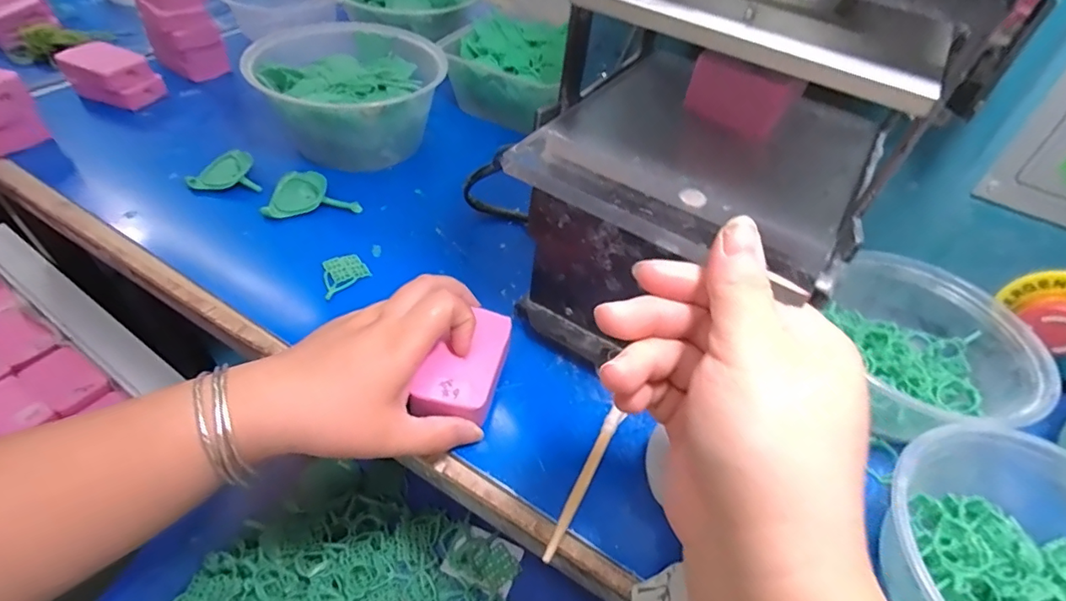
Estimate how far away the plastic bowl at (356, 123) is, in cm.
48.6
